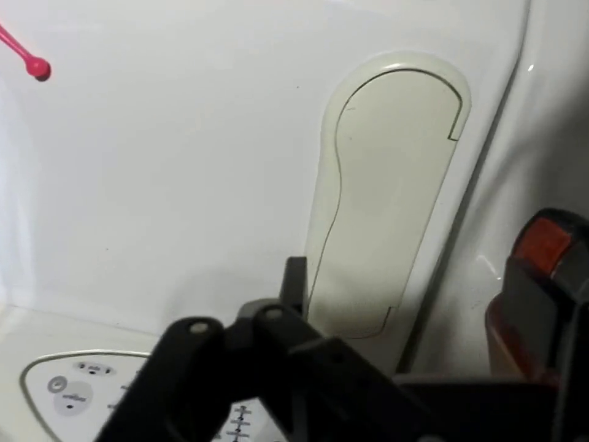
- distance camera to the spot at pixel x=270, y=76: 43.6 centimeters
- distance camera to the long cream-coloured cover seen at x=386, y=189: 46.1 centimeters
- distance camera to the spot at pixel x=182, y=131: 46.3 centimeters
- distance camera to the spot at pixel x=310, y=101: 44.1 centimeters
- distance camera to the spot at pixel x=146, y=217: 50.3 centimeters
